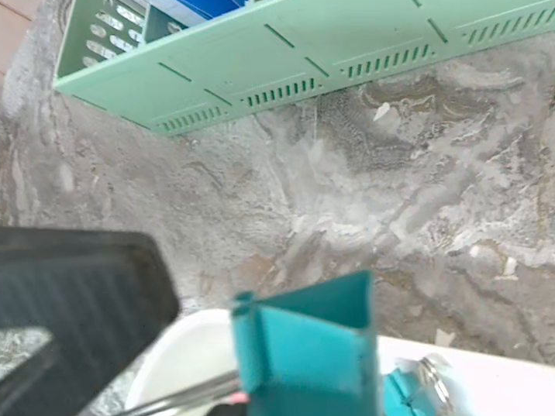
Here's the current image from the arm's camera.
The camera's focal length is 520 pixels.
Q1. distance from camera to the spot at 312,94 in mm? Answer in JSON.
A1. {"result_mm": 345}

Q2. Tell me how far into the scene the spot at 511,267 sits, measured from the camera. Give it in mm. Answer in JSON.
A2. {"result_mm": 239}

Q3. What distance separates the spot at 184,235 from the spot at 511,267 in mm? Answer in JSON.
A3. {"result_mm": 232}

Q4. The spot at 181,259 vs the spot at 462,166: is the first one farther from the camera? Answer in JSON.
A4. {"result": true}

